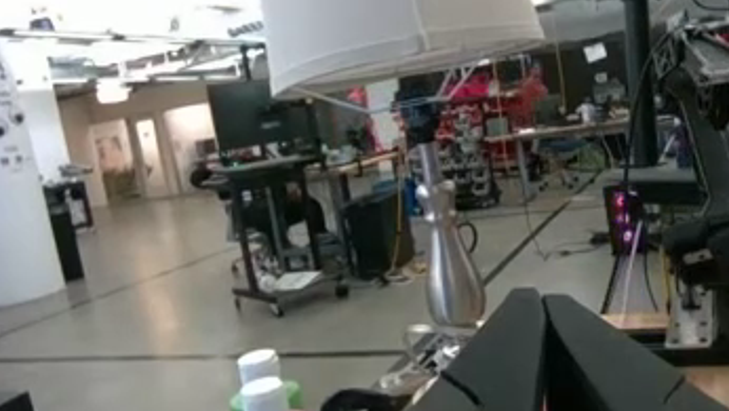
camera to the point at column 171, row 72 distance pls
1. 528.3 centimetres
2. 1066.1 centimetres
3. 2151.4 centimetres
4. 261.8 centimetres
1
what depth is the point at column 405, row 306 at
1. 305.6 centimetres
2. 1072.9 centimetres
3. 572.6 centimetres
1
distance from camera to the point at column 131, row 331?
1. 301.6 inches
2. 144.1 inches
2
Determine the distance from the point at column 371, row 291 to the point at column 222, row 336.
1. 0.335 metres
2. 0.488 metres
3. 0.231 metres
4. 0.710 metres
4
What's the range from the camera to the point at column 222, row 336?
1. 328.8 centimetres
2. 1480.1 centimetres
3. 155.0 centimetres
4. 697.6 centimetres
1
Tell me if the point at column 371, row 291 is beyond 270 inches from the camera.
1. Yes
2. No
2
